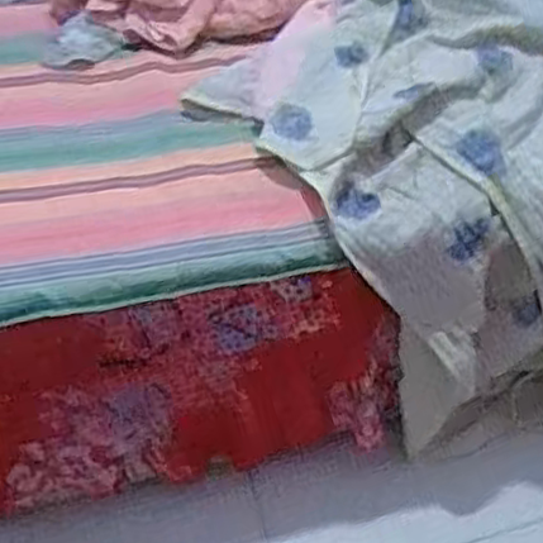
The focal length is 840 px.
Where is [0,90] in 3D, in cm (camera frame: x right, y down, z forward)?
(-39.1, -26.3, 128.1)

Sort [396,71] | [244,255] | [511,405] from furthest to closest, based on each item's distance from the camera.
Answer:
[511,405]
[396,71]
[244,255]

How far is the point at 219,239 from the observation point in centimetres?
109.0

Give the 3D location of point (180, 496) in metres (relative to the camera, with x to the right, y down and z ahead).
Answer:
(-0.138, 0.346, 1.313)

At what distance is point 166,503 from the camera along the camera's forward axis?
4.292ft

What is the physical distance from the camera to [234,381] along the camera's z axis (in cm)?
121.7

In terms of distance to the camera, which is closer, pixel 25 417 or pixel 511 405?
pixel 25 417

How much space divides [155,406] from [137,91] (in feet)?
1.532

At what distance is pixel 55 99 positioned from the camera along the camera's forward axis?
1.292m

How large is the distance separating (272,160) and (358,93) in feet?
0.520

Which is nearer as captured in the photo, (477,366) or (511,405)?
(477,366)

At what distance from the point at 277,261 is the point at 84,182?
27.4 cm

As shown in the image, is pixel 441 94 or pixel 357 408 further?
pixel 357 408

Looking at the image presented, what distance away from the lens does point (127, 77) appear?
4.251ft

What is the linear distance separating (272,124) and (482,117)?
0.952 feet

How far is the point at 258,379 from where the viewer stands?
122.2 cm

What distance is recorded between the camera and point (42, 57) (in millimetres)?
1342

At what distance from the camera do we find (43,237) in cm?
109.0

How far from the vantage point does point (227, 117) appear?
3.949 feet

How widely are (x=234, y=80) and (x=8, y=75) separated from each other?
32.5cm

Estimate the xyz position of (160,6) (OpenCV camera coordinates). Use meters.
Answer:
(-0.173, -0.416, 1.357)

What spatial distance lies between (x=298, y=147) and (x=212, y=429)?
44.2cm

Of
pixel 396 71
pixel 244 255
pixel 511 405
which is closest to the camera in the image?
pixel 244 255
